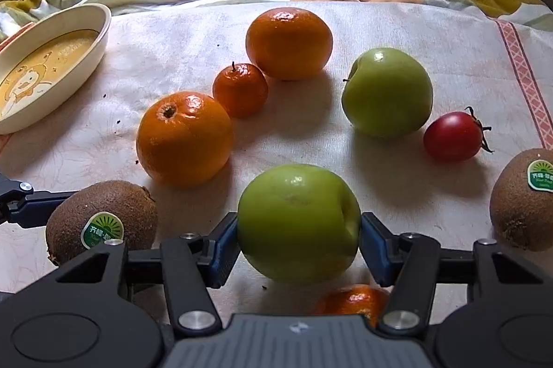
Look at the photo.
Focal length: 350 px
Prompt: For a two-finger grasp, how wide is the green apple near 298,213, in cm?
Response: The green apple near 298,213: about 4.4 centimeters.

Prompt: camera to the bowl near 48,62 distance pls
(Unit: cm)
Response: Approximately 31.3 centimeters.

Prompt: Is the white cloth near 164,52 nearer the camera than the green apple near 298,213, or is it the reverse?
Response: The green apple, it seems.

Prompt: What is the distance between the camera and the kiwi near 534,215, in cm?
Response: Close to 13.3 centimeters.

